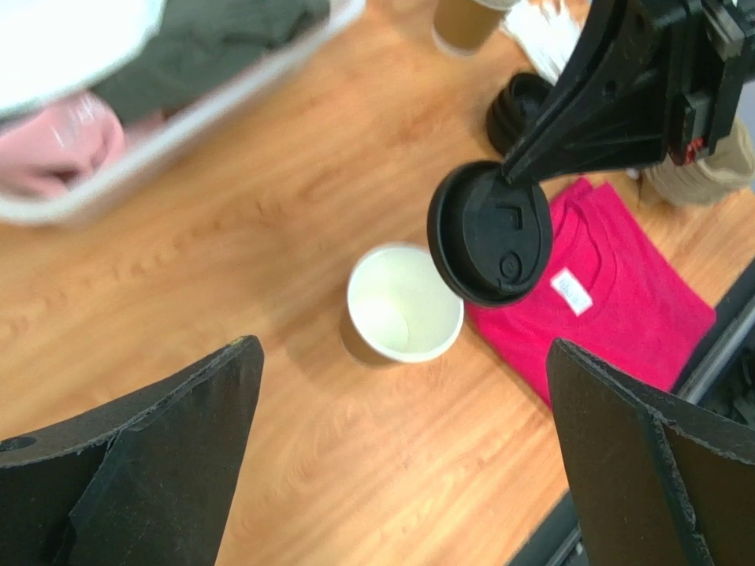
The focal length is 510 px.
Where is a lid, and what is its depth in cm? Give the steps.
Position in the image: (489, 216)
Opposite edges: (490, 161), (490, 305)
Size in the image = 305 - 161 = 144 px
Actual size ≈ 8.5 cm
Distance = focal length × actual size / size in the image = 510 × 8.5 / 144 = 30.1 cm
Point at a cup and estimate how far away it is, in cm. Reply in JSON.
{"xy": [404, 308], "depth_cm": 42.9}
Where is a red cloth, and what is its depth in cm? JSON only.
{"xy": [622, 307], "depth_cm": 53.4}
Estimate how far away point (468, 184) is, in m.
0.292
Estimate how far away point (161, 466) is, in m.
0.088
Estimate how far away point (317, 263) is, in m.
0.458
